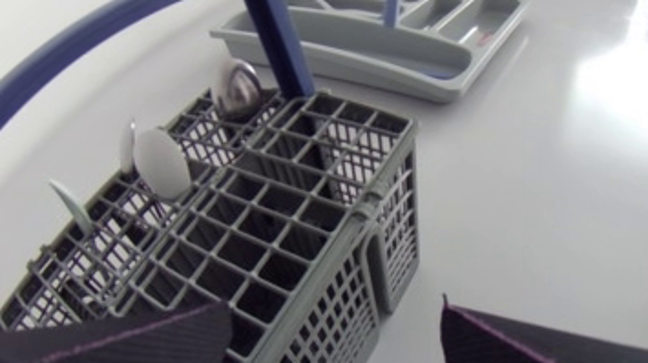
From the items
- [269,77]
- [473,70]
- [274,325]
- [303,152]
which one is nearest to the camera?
[274,325]

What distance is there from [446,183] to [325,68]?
0.211m

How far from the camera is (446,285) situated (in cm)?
26.0

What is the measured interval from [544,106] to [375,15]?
298 mm

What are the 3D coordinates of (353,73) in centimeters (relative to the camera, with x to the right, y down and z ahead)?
(3.0, -11.7, 43.8)

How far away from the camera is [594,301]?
223 mm

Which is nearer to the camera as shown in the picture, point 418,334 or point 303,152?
point 303,152

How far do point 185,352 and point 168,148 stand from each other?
0.409 ft

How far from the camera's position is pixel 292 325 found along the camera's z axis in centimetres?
14.4

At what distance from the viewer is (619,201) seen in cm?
27.3

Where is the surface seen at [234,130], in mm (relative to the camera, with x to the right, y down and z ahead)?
(-49, -28, 224)

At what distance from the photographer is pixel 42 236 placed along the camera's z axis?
39.2 cm

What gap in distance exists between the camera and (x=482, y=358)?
7.4 cm

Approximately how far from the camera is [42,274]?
175 mm

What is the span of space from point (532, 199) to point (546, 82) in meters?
0.185

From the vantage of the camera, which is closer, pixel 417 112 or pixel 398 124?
pixel 398 124

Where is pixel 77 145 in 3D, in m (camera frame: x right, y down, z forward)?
(-0.355, -0.057, 0.520)

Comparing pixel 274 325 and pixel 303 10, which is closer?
pixel 274 325

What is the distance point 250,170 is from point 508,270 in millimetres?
183

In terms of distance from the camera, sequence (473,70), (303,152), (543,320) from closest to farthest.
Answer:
(303,152) < (543,320) < (473,70)

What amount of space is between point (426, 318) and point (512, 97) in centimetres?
26.3

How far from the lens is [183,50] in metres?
0.666

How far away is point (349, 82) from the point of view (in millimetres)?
462
